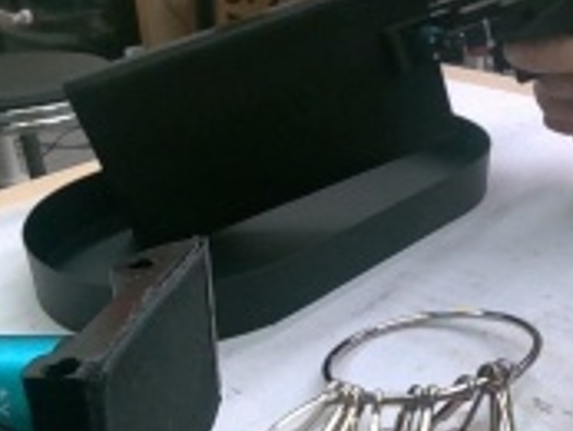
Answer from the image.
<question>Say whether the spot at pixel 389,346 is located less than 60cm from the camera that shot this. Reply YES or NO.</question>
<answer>YES</answer>
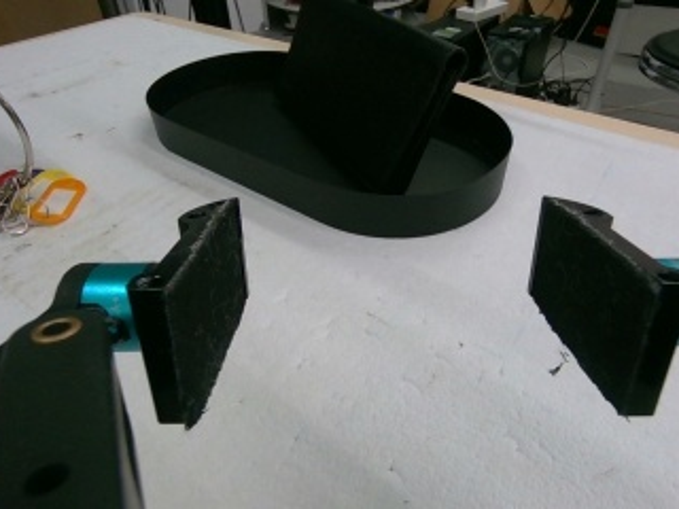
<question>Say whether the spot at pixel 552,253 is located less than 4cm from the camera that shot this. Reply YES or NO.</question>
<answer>NO</answer>
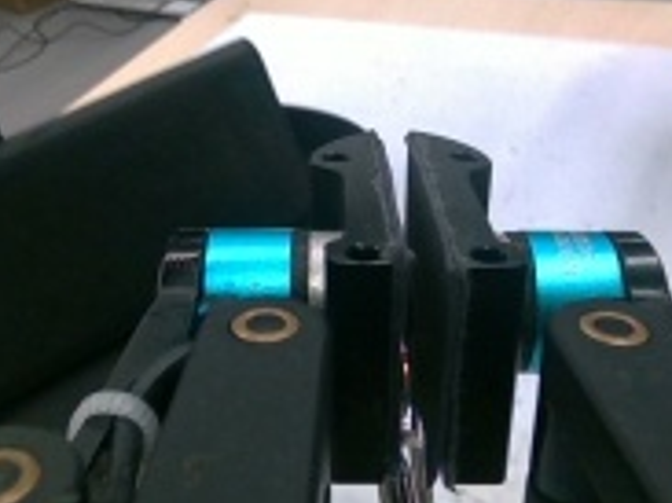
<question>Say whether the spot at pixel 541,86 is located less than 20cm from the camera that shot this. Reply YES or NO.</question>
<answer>NO</answer>
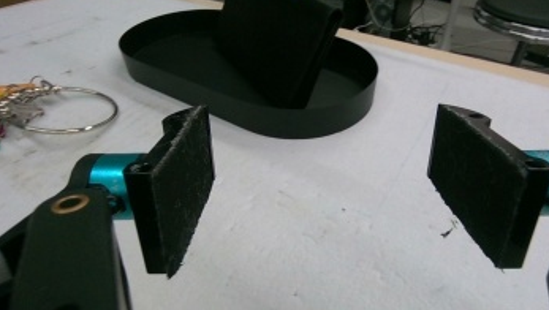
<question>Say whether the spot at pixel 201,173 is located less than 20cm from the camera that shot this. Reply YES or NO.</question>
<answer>YES</answer>
